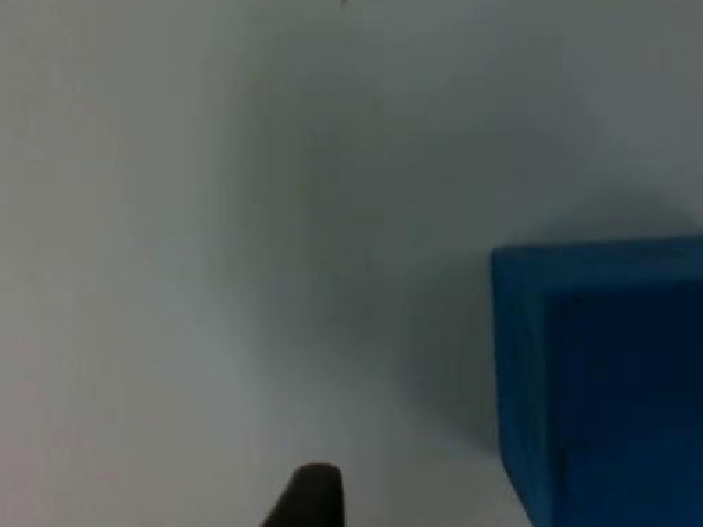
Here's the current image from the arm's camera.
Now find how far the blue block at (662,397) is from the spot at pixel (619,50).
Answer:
Looks like 3.2 inches.
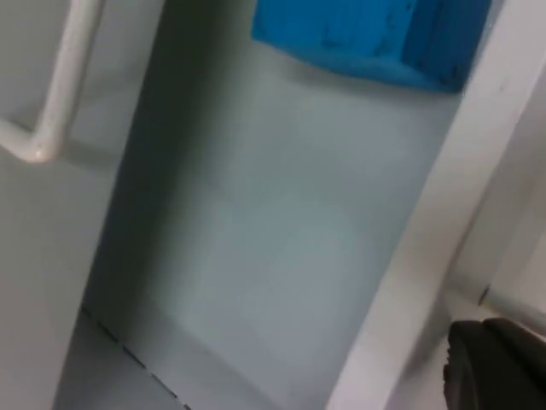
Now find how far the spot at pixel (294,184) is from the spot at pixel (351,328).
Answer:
Looks like 2.6 inches.
